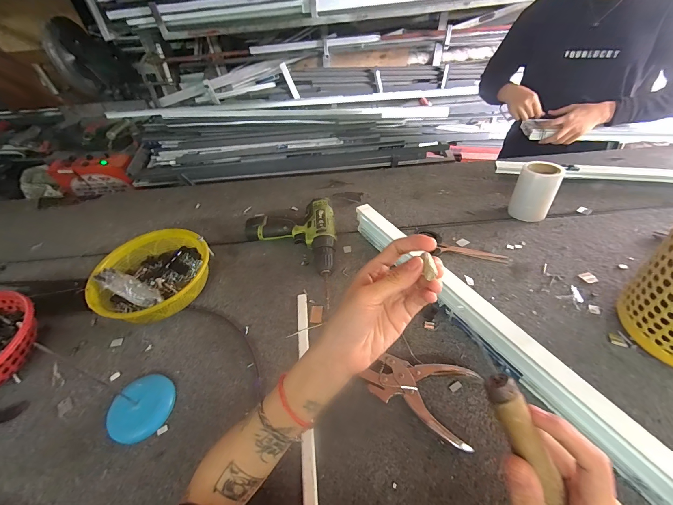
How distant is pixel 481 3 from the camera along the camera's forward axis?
3.925ft

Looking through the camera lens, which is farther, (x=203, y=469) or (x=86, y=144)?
(x=86, y=144)

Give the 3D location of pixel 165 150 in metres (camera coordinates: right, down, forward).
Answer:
(-0.892, -0.531, 1.527)

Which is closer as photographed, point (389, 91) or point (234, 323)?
point (234, 323)

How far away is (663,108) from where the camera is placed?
0.81 meters

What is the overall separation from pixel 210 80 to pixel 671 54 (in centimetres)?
194.3

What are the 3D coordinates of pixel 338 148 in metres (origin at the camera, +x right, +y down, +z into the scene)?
(0.011, -0.505, 1.424)

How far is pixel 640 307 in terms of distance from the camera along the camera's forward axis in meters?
0.40

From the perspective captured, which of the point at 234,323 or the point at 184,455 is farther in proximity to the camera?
the point at 234,323

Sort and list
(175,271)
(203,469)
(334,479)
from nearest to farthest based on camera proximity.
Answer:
(203,469) → (334,479) → (175,271)

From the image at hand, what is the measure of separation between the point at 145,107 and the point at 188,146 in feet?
2.05

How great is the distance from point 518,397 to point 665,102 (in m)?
1.13

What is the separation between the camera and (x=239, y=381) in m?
0.43

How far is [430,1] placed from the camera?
1224 millimetres

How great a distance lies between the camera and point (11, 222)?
2.522ft

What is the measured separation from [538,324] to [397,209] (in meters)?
0.36

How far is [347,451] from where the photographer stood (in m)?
0.36

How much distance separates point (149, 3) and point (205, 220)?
45.75 inches

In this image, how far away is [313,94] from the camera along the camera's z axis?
1.76 metres

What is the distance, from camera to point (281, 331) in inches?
19.17

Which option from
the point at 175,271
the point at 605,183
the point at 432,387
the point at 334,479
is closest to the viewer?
the point at 334,479

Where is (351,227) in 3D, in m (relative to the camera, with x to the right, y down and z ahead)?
(0.035, -0.057, 0.666)

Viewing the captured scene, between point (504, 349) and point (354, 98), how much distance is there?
5.486ft
